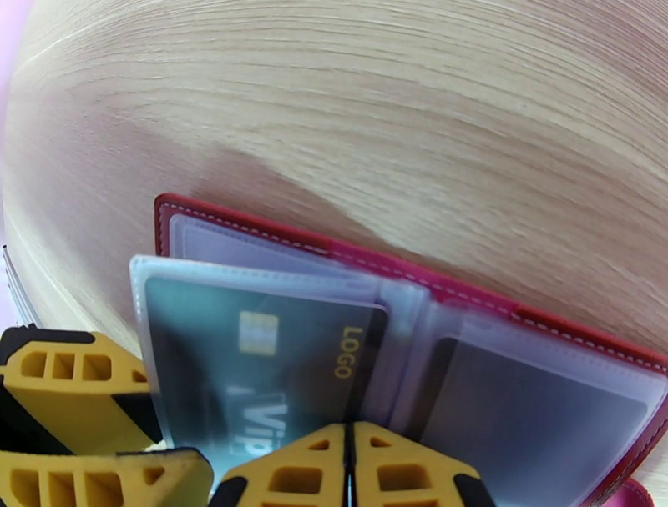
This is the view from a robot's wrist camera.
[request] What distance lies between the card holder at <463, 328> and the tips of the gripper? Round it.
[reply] 5 centimeters
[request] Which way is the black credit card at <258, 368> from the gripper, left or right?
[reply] Left
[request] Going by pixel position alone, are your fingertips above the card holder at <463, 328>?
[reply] No
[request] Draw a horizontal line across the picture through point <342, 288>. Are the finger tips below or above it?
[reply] Below
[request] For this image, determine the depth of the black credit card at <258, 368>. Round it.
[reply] 8 centimeters
